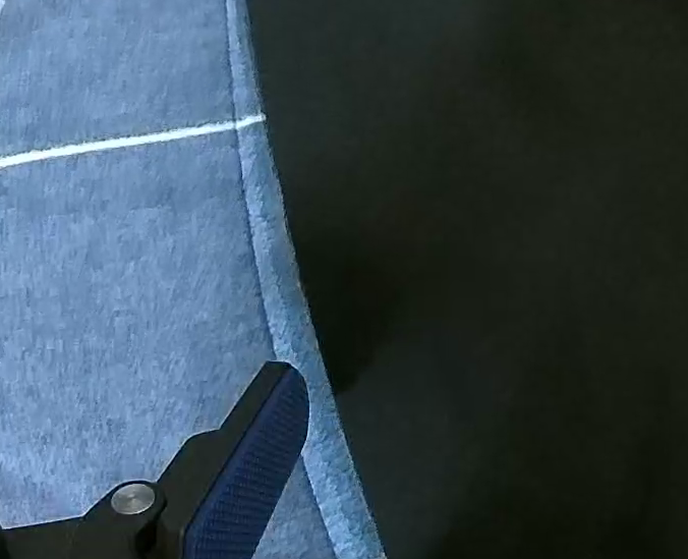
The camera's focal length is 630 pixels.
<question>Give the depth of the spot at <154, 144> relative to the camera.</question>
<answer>17 cm</answer>
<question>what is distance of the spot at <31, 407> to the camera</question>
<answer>14 cm</answer>
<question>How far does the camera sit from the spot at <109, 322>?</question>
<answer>15 cm</answer>
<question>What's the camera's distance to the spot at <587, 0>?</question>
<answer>21 cm</answer>
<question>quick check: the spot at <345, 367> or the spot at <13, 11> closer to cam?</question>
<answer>the spot at <345, 367></answer>
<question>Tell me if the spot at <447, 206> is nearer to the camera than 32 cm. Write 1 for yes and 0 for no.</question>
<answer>1</answer>
